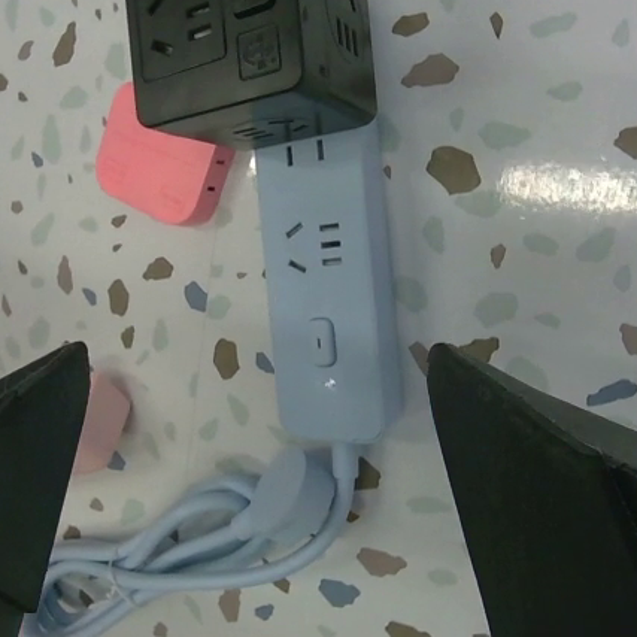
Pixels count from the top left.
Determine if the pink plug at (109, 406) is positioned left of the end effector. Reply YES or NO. YES.
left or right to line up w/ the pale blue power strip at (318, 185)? Right.
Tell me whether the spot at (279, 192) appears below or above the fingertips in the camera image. Above.
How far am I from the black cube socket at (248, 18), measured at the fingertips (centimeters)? 9.3cm.
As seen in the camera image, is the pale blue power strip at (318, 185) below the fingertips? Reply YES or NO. NO.
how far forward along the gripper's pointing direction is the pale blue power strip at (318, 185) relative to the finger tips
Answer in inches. 3.4in.
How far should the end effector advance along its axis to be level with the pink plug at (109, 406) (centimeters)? 5.8cm.
